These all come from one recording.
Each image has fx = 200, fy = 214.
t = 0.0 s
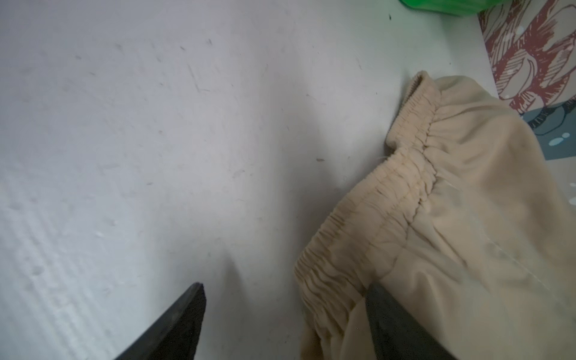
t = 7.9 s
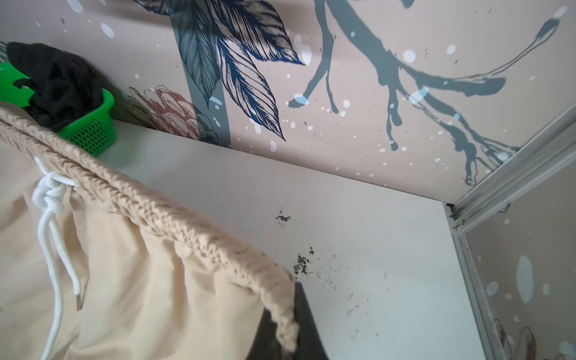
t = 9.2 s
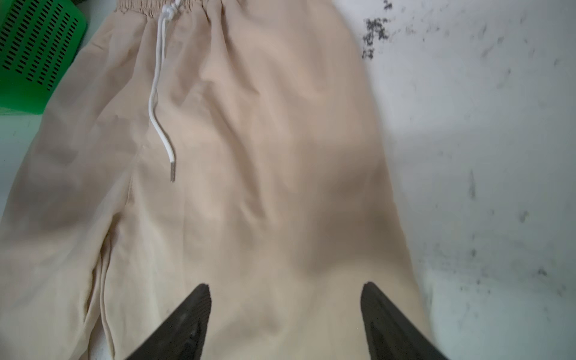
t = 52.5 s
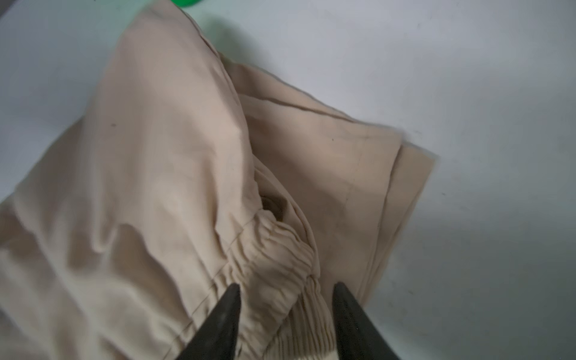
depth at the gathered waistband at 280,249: 10.4 cm
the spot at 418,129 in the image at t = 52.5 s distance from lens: 16.7 cm
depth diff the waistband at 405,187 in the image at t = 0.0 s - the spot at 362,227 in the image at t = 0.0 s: 2.4 cm
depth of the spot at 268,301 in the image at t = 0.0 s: 14.0 cm
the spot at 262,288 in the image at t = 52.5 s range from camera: 10.1 cm
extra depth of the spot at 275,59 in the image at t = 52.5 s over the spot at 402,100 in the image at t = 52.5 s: 3.0 cm
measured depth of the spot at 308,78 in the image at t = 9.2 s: 20.9 cm
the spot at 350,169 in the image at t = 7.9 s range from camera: 48.1 cm
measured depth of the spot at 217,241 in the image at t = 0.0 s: 12.8 cm
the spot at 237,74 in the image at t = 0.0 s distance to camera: 14.3 cm
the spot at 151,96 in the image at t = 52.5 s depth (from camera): 14.1 cm
